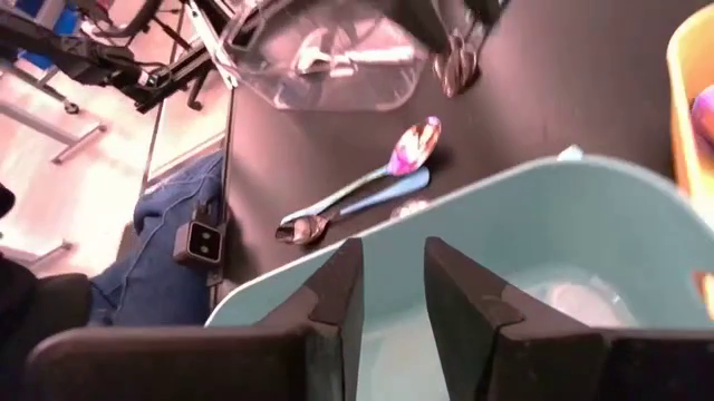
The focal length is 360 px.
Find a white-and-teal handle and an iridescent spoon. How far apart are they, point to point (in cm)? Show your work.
White-and-teal handle: pixel (415, 182), depth ≈ 34.7 cm
Iridescent spoon: pixel (301, 232), depth ≈ 37.2 cm
Difference across the image ≈ 12.3 cm
Depth difference = 37.2 − 34.7 = 2.5 cm
Straight-line distance = √(difference across the image² + depth difference²) = √(12.3² + 2.5²) = 12.6 cm
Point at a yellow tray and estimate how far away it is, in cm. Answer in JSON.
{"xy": [690, 49], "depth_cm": 21.5}
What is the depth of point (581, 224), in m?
0.203
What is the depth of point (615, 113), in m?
0.286
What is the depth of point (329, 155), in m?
0.429
